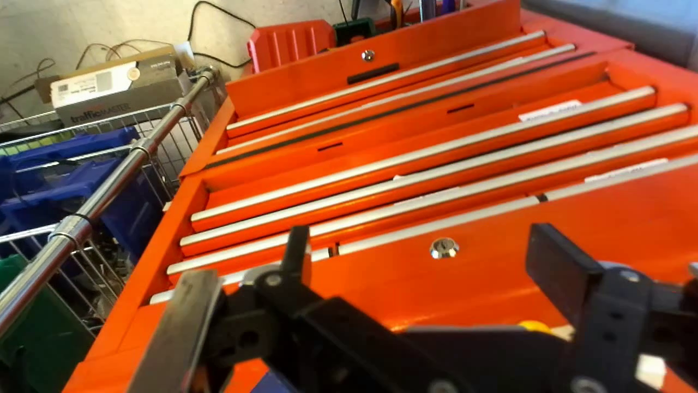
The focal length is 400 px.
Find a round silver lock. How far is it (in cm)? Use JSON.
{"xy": [444, 248], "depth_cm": 30.8}
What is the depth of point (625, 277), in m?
0.107
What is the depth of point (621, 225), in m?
0.283
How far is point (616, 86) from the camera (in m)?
0.478
